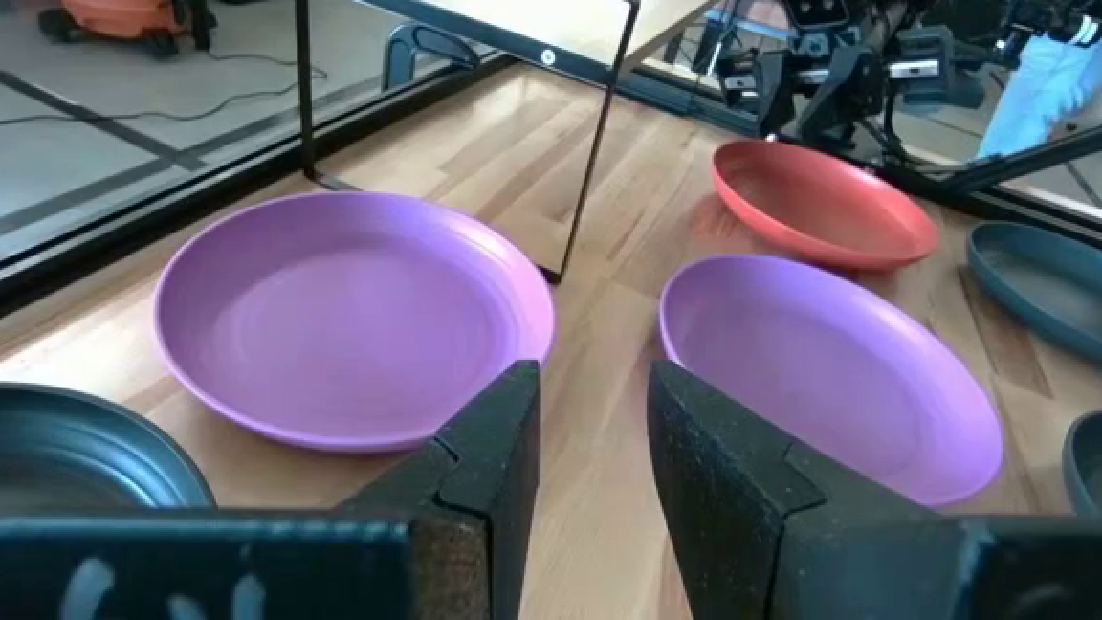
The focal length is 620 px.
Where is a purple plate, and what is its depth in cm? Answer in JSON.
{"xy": [352, 305], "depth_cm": 34.6}
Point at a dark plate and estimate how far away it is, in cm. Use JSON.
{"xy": [1079, 293], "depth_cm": 55.6}
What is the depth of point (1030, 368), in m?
0.44
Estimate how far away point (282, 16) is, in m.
3.40
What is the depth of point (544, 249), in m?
0.44
